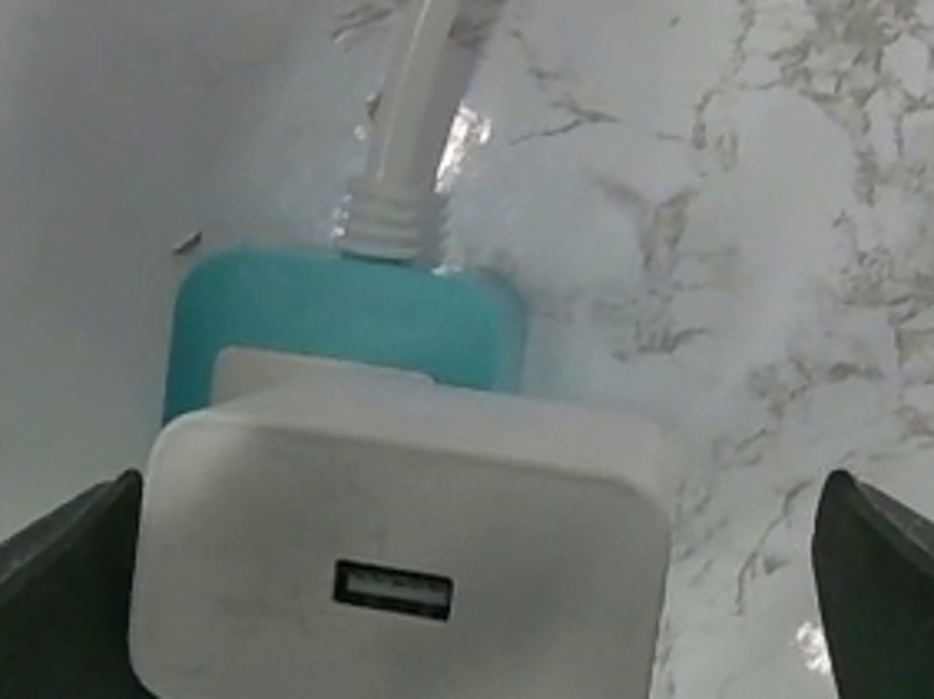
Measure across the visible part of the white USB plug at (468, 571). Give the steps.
True size ~ 5.3 cm
Edges: (144, 517), (660, 603)
Size in pixels = sqrt((660 - 144)**2 + (603 - 517)**2) = 523 px
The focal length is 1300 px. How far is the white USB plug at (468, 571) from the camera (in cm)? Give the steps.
Distance = focal length * true size / size in pixels = 1300 * 5.3 / 523 = 13.2 cm
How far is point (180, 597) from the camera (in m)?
0.13
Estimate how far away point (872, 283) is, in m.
0.21
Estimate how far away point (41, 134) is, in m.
0.22
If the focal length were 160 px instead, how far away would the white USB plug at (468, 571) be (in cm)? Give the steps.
Distance = focal length * true size / size in pixels = 160 * 5.3 / 523 = 1.6 cm
